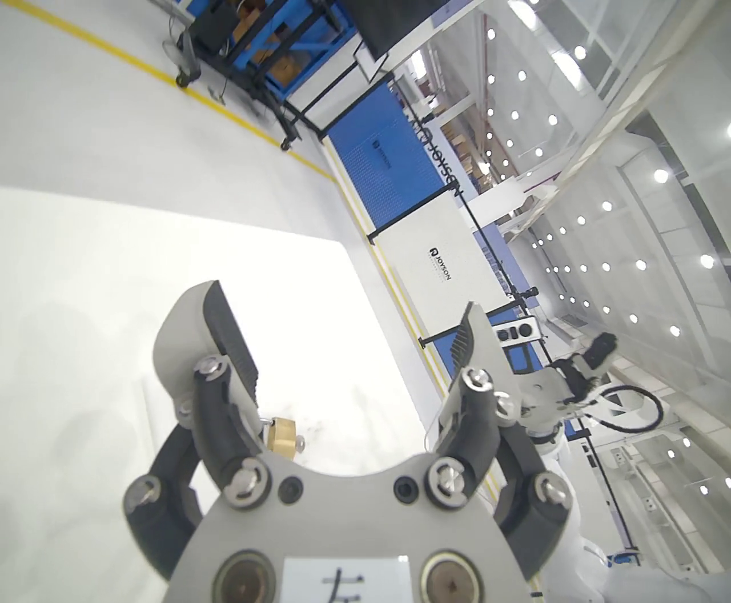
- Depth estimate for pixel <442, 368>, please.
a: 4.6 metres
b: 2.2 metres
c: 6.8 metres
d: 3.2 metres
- d
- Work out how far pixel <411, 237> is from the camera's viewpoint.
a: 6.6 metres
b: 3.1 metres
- b
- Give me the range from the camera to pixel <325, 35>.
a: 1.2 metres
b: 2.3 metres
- b
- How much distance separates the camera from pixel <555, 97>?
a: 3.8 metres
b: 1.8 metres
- a
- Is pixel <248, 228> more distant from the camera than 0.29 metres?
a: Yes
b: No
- a
